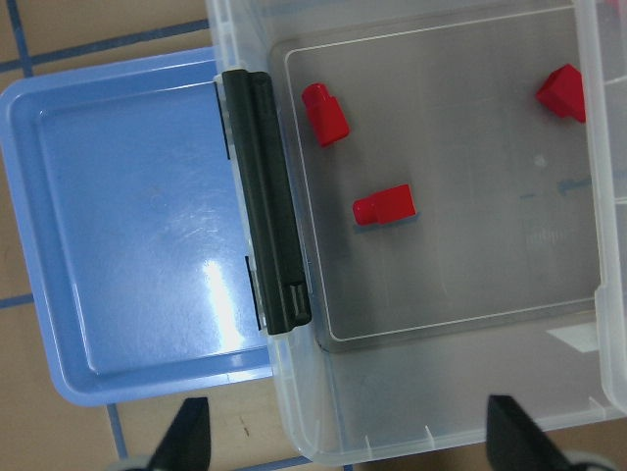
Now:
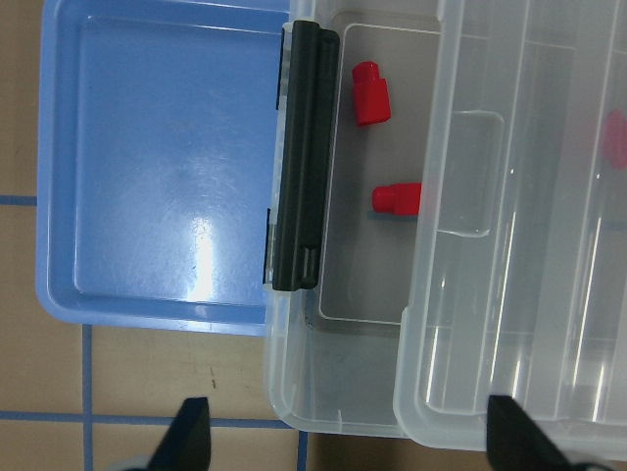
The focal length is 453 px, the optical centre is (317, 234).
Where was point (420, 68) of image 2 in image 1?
[368, 76]
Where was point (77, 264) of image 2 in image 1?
[88, 348]
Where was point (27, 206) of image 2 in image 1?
[27, 304]
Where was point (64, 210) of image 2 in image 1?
[62, 300]
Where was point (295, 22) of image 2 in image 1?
[223, 73]
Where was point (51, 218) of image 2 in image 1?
[51, 310]
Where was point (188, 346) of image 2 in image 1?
[213, 401]
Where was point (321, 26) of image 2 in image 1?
[249, 71]
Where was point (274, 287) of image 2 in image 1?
[270, 332]
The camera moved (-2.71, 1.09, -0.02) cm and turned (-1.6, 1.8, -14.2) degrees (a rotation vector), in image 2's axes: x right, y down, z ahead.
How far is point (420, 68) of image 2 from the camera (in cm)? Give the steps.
In image 1: (368, 76)
Lens distortion: small
Without the rotation = (368, 76) rotated by (1.6, -1.8, 14.2) degrees = (393, 78)
Shift in x = 393 - 420 = -27 px
Pixels from centre = 393 - 317 = 76 px
Depth = (focal length * move right - pixels from centre * move ahead) / shift = (453 * (-2.71) - 76 * (-0.02)) / (-27) = (-1227.63 - (-1.52)) / (-27) = -1226.11 / (-27) = 45.4 cm
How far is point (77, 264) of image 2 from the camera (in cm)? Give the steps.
In image 1: (88, 348)
Lens distortion: small
Without the rotation = (88, 348) rotated by (1.6, -1.8, 14.2) degrees = (51, 275)
Shift in x = 51 - 77 = -26 px
Pixels from centre = 51 - 317 = -266 px
Depth = (focal length * move right - pixels from centre * move ahead) / shift = (453 * (-2.71) - (-266) * (-0.02)) / (-26) = (-1227.63 - 5.32) / (-26) = -1232.95 / (-26) = 47.4 cm
